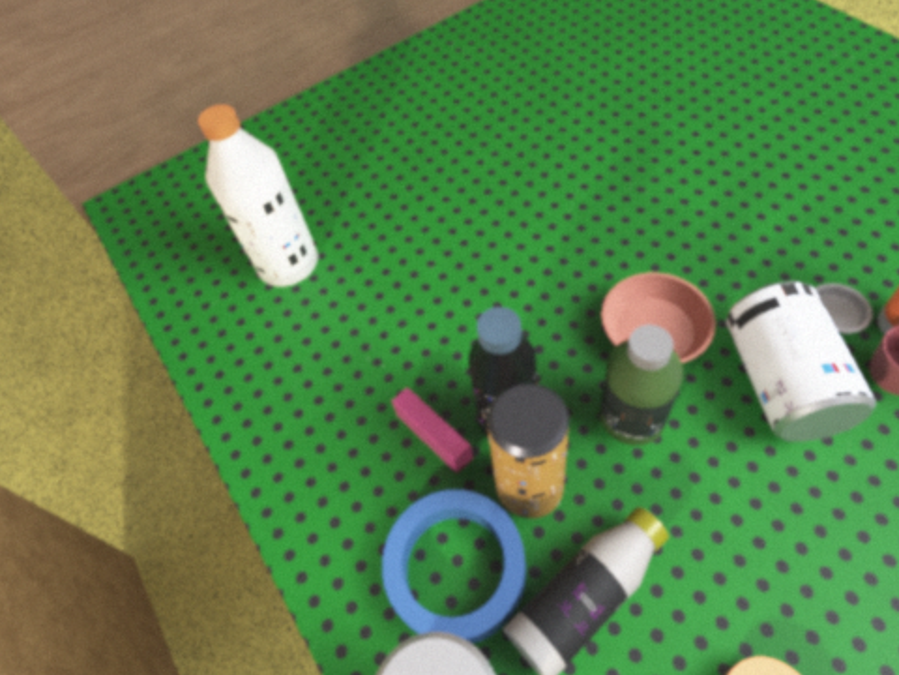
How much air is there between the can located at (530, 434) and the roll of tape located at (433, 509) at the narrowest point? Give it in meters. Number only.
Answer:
0.007
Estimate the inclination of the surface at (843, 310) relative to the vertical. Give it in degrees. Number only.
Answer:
89
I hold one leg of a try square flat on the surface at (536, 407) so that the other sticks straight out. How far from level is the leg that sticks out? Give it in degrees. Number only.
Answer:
90
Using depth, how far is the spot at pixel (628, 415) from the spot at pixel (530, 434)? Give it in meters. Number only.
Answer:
0.121
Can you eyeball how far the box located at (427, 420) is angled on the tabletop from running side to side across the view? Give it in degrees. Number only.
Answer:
46
